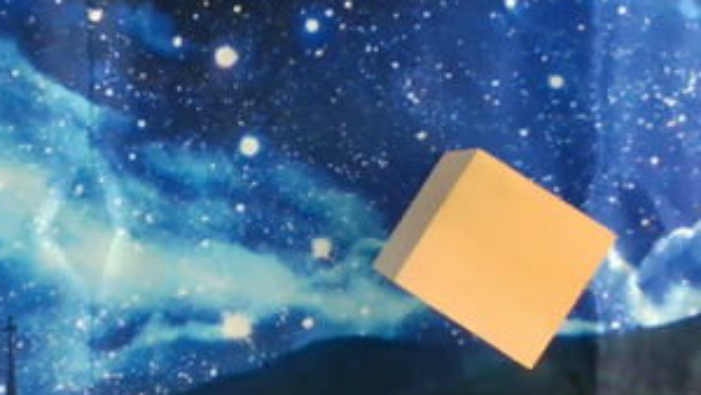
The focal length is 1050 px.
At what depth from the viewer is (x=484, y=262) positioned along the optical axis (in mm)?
385

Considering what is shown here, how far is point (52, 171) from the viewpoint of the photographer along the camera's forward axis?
420 mm

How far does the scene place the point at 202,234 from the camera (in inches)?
16.87

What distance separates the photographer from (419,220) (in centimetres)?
40.3

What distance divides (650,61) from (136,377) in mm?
247

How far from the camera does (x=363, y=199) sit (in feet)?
1.432

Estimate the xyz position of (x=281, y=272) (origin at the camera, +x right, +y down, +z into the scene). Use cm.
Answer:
(-2.8, 3.1, 43.3)

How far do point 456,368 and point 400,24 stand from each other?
0.143 meters

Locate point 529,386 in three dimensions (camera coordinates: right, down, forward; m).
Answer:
(0.073, 0.078, 0.447)

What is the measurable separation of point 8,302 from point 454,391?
187mm

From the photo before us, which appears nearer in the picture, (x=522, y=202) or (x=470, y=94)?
(x=522, y=202)

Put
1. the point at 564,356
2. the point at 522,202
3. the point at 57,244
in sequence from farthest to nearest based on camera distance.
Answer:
the point at 564,356 > the point at 57,244 > the point at 522,202

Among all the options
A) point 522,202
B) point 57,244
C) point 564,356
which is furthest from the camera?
point 564,356

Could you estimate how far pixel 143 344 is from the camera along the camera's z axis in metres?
0.427

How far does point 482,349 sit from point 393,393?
0.041 meters

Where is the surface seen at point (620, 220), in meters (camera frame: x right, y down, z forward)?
(0.110, 0.010, 0.449)

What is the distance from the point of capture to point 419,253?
0.383m

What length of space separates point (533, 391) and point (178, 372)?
147 mm

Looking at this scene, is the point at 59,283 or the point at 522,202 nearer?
the point at 522,202

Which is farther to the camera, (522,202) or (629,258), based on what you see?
(629,258)

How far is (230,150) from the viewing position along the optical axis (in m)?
0.429

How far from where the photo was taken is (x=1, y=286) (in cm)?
41.9

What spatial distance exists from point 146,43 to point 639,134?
20.6cm
